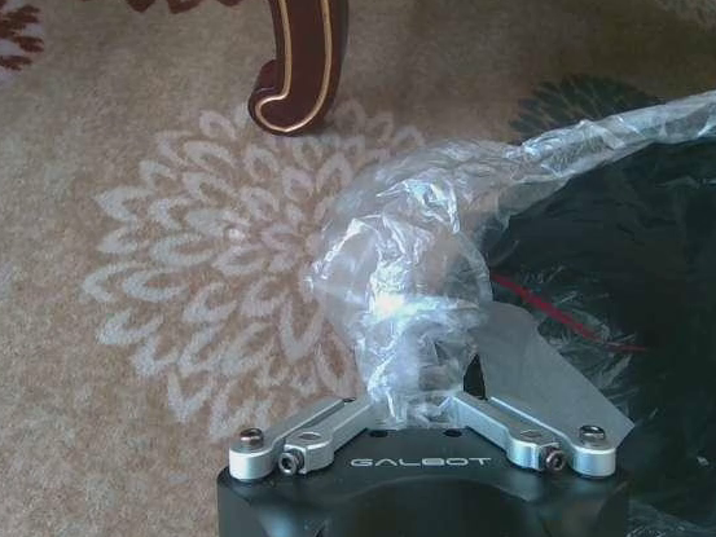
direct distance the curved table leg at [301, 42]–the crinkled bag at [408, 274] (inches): 17
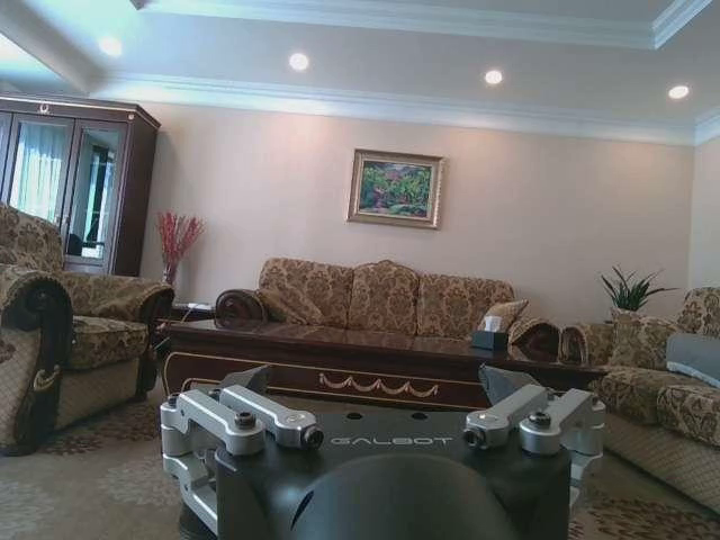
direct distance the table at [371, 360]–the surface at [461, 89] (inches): 114
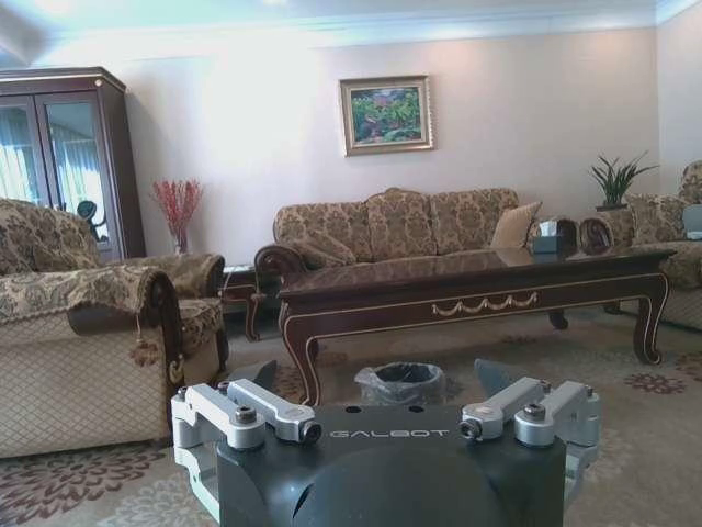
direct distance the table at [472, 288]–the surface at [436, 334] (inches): 41
